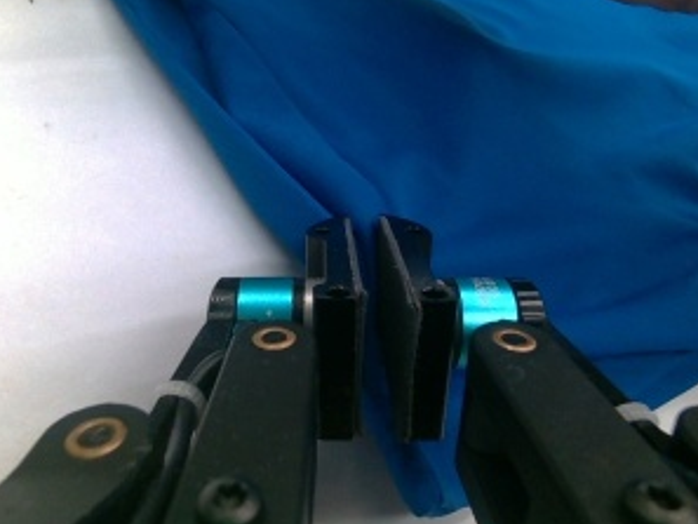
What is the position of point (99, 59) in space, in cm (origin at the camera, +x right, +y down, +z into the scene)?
(-6.8, -5.5, 13.4)

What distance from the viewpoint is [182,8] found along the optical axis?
0.458 feet

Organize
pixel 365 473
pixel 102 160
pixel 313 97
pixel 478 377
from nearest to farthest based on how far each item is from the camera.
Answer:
pixel 478 377 < pixel 365 473 < pixel 102 160 < pixel 313 97

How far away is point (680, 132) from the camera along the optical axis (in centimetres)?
18.2

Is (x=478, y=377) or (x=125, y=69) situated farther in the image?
(x=125, y=69)

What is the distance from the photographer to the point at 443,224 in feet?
0.424

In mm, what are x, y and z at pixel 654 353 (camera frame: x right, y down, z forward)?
(80, 24, 138)

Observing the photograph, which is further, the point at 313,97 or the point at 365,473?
the point at 313,97

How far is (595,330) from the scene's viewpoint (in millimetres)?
132

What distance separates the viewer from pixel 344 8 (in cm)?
15.9

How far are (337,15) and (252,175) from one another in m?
0.075

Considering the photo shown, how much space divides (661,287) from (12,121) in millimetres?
177

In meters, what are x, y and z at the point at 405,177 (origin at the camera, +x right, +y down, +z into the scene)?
(0.015, -0.022, 0.135)

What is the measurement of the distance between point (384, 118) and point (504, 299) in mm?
76

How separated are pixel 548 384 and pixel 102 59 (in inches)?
5.32

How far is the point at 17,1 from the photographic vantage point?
5.34 inches

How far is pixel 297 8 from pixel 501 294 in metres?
0.110

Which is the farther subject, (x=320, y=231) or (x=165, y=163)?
(x=165, y=163)

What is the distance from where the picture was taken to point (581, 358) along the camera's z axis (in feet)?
0.251

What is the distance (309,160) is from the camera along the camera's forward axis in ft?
0.399

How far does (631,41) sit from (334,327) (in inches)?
7.87

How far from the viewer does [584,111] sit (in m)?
0.174

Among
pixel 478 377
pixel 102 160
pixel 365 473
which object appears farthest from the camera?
pixel 102 160
